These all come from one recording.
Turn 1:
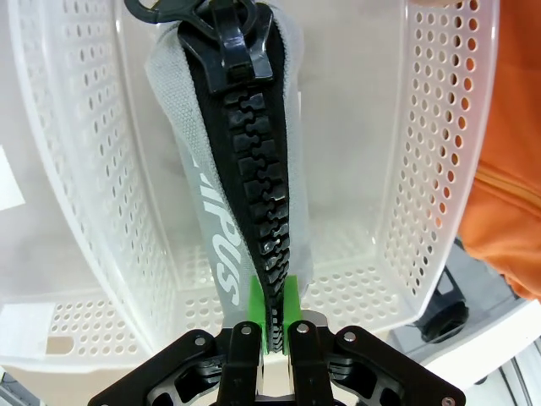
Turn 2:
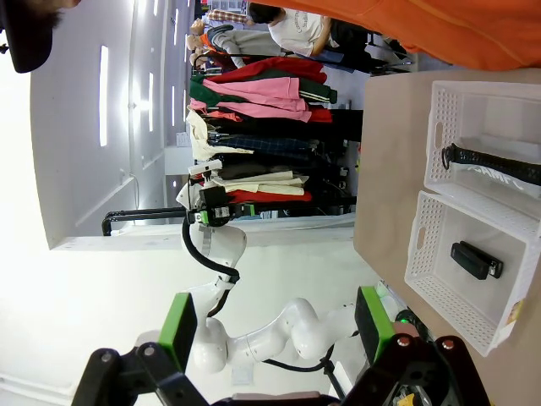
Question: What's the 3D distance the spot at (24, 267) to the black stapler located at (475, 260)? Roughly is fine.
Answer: 263cm

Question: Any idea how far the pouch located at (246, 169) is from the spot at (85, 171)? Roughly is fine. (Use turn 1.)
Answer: 8cm

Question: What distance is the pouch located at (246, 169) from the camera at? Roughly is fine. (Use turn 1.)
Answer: 9cm

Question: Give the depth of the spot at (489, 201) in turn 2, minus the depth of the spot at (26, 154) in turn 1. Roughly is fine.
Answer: 29cm

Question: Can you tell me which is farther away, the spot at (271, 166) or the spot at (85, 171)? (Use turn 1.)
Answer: the spot at (85, 171)

